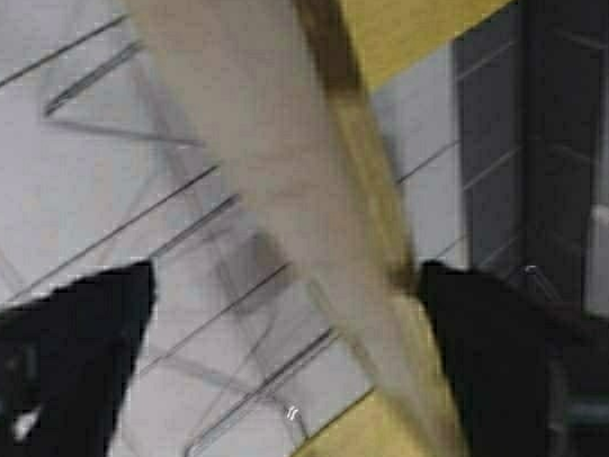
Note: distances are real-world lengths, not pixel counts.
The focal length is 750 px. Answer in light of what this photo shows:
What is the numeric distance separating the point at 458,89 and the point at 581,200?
40.8 centimetres

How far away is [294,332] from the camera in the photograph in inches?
48.19

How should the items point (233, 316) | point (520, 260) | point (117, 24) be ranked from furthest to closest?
point (520, 260) → point (233, 316) → point (117, 24)

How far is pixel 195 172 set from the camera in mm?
1050

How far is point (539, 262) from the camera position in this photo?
1.66 meters

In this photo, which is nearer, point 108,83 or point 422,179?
point 108,83

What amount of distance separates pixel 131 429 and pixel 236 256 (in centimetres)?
33.0

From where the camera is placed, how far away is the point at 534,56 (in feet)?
4.32

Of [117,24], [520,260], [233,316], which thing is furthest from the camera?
[520,260]

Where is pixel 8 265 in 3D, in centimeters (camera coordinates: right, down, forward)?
(-37.6, 4.6, 94.5)

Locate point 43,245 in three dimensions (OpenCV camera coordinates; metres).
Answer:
(-0.337, 0.023, 0.964)

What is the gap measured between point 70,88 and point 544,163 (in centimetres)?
94.9

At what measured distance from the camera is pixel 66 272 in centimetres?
100.2

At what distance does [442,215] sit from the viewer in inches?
53.26

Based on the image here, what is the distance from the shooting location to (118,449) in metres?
1.19

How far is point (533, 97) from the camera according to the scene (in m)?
1.38

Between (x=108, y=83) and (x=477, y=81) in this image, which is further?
(x=477, y=81)

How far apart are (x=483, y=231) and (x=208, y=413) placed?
25.29 inches

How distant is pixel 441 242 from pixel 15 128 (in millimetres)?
796

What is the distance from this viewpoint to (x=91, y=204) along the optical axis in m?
0.98

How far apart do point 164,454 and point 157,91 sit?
63.6 centimetres

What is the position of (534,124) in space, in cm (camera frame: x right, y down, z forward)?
(43.1, -19.6, 142.0)
